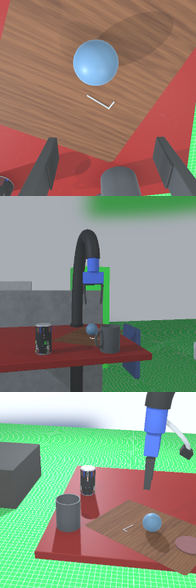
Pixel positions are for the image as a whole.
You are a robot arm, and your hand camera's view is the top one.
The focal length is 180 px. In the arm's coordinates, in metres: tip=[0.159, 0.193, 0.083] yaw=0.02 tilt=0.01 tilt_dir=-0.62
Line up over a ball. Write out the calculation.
Ball: at (95, 62)
Where the gripper would land: (99, 85)
Error right in the image ≈ -0.005 m
Error up in the image ≈ 0.038 m
Image right, in the arm's axes = (cos(yaw), sin(yaw)) = (cos(0.02), sin(0.02)) = (1.000, 0.020)
Image up, in the arm's axes = (-sin(yaw), cos(yaw)) = (-0.020, 1.000)
Move = error right * image right + error up * image up = -0.005 * (1.000, 0.020) + 0.038 * (-0.020, 1.000) = (-0.006, 0.038) m
Target = tip + move = (0.159, 0.193) + (-0.006, 0.038) = (0.153, 0.231) m
Distance to move = sqrt((-0.006)^2 + 0.038^2) = 0.038 m
Lined up before the move (within 0.02 m)? 0.038 >= 0.02, so no
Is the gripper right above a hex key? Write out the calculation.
Hex key: at (101, 103)
Where the gripper would land: (99, 85)
Error right in the image ≈ 0.006 m
Error up in the image ≈ -0.056 m
Image right, in the arm's axes = (cos(yaw), sin(yaw)) = (cos(0.02), sin(0.02)) = (1.000, 0.020)
Image up, in the arm's axes = (-sin(yaw), cos(yaw)) = (-0.020, 1.000)
Move = error right * image right + error up * image up = 0.006 * (1.000, 0.020) + (-0.056) * (-0.020, 1.000) = (0.007, -0.056) m
Target = tip + move = (0.159, 0.193) + (0.007, -0.056) = (0.166, 0.137) m
Distance to move = sqrt(0.007^2 + (-0.056)^2) = 0.056 m
Lined up (within 0.02 m)? 0.056 >= 0.02, so no
